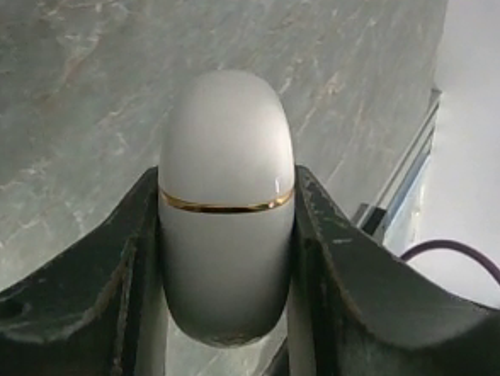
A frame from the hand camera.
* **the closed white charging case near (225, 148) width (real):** 0.02 m.
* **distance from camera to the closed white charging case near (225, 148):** 0.11 m.
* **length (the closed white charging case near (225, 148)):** 0.05 m.
